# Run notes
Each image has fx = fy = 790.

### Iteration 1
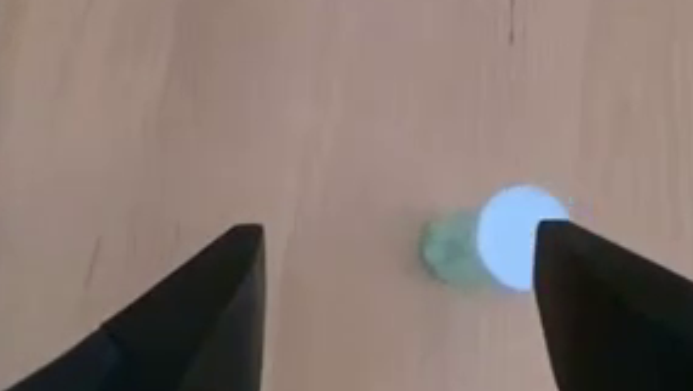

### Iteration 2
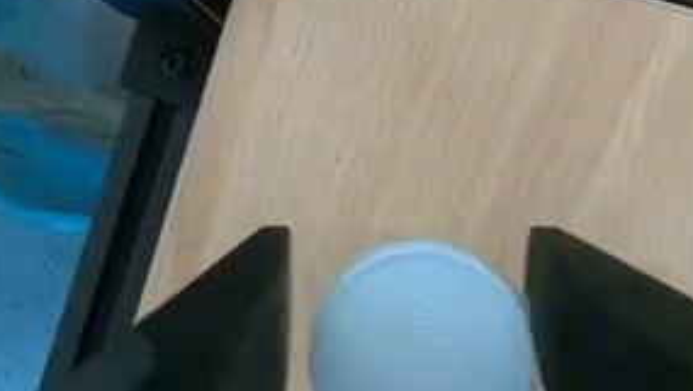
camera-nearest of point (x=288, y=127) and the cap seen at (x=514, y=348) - The cap seen at (x=514, y=348).
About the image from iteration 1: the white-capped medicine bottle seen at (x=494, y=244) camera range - 199 mm.
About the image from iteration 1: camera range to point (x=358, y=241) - 258 mm.
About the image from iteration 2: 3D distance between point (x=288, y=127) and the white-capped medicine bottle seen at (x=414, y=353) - 75 mm.
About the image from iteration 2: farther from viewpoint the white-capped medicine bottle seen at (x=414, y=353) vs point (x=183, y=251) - Point (x=183, y=251).
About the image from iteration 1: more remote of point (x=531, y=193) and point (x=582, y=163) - Point (x=582, y=163).
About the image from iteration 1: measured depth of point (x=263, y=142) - 256 mm.
